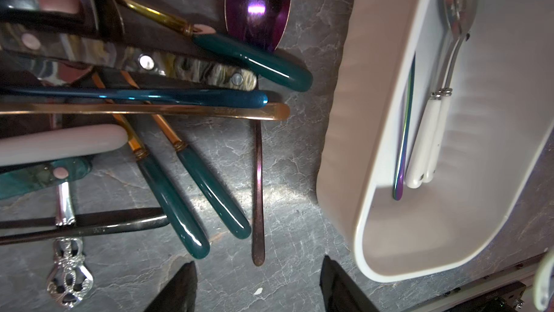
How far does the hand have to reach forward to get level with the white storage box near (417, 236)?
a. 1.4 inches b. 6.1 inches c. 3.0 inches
c
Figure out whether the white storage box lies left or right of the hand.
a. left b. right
b
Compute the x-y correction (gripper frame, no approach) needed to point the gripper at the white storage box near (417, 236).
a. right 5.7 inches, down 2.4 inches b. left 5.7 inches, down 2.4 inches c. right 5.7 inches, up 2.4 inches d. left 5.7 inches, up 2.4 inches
a
